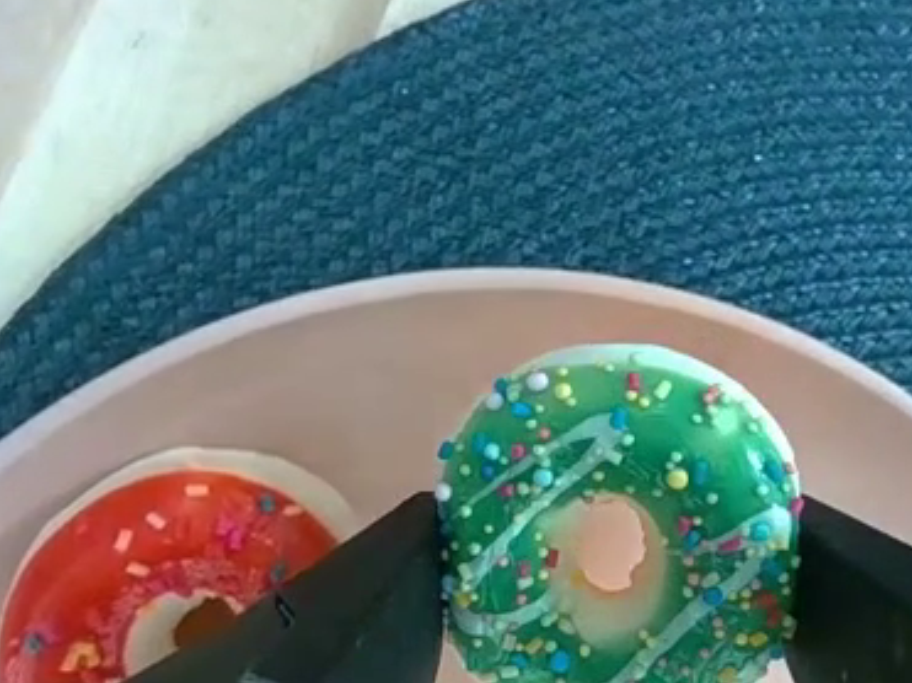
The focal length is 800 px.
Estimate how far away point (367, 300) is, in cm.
10.6
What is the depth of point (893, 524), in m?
0.112
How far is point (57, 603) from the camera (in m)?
0.097
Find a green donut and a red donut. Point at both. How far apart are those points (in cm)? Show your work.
Green donut: at (618, 423), depth ≈ 9.1 cm
Red donut: at (210, 522), depth ≈ 10.2 cm
Difference across the image ≈ 5.3 cm
Depth difference = 10.2 - 9.1 = 1.1 cm
Distance = √(difference across the image² + depth difference²) = √(5.3² + 1.1²) = 5.4 cm
